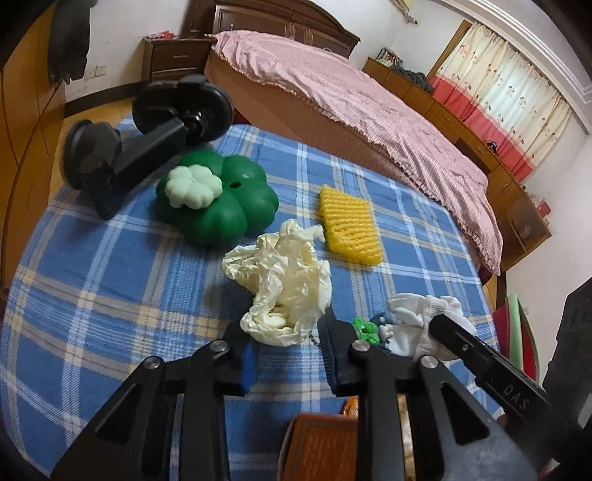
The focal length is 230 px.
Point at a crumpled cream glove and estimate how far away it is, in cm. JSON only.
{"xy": [285, 285], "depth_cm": 9.5}
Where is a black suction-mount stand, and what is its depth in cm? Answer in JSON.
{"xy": [148, 141], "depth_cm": 13.2}
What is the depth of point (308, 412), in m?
0.113
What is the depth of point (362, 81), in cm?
153.1
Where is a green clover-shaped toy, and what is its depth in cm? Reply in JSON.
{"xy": [218, 200], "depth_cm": 14.4}
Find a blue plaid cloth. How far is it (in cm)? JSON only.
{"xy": [111, 266], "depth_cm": 11.6}
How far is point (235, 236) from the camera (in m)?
0.151
